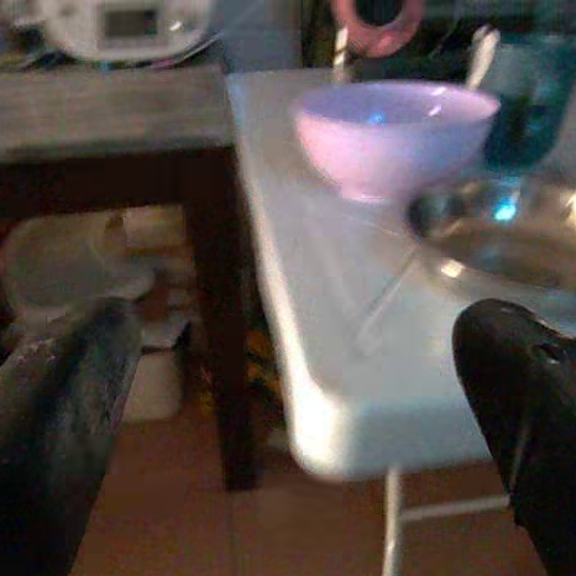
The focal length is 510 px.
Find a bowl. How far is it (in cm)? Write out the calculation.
Pixel: (375, 148)
Endpoints: (301, 147), (488, 135)
Size in pixels = sqrt((488 - 301)^2 + (147 - 135)^2) = 187 px
Real size ≈ 12.0 cm
Depth = focal length * real size / size in pixels = 510 * 12.0 / 187 = 32.7 cm
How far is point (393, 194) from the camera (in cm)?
33.5
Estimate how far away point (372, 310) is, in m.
0.254
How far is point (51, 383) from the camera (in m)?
0.067
